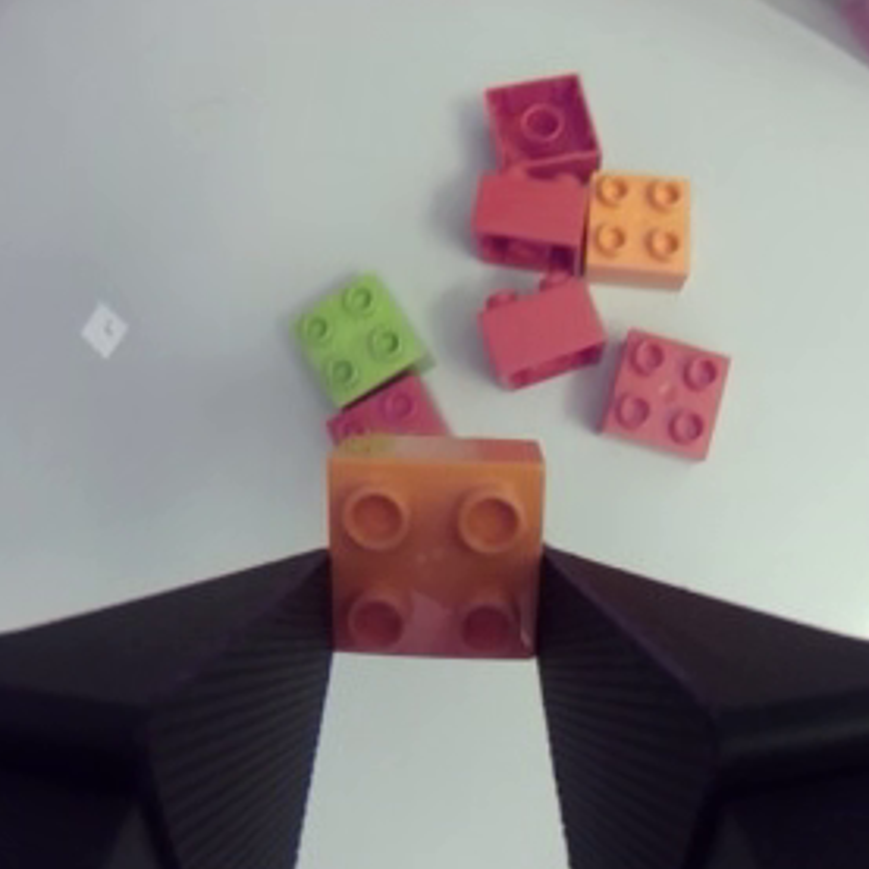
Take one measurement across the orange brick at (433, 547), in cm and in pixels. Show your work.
Physical span ≈ 2.9 cm
Endpoints: (330, 547), (541, 547)
Span in pixels = 541 − 330 = 211 px
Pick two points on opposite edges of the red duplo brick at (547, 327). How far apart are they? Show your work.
Physical span ≈ 3.1 cm
Endpoints: (489, 348), (595, 310)
Span in pixels = √((595 − 489)² + (348 − 310)²) = 113 px
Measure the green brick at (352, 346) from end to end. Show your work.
Physical span ≈ 3.1 cm
Endpoints: (315, 371), (401, 314)
Span in pixels = √((401 − 315)² + (371 − 314)²) = 103 px
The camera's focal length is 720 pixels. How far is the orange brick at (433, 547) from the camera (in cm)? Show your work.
Depth = focal length × physical span / span in pixels = 720 × 2.9 / 211 = 9.9 cm
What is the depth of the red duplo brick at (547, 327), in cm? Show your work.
Depth = focal length × physical span / span in pixels = 720 × 3.1 / 113 = 19.8 cm
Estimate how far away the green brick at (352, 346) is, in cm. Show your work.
Depth = focal length × physical span / span in pixels = 720 × 3.1 / 103 = 21.7 cm
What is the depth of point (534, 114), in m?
0.22
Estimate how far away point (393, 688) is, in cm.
21.3
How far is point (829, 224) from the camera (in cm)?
21.4
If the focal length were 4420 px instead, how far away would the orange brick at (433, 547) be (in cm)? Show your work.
Depth = focal length × physical span / span in pixels = 4420 × 2.9 / 211 = 60.7 cm
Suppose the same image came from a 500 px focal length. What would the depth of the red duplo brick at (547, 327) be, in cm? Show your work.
Depth = focal length × physical span / span in pixels = 500 × 3.1 / 113 = 13.7 cm
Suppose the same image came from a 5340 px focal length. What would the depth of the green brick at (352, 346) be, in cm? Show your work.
Depth = focal length × physical span / span in pixels = 5340 × 3.1 / 103 = 160.7 cm
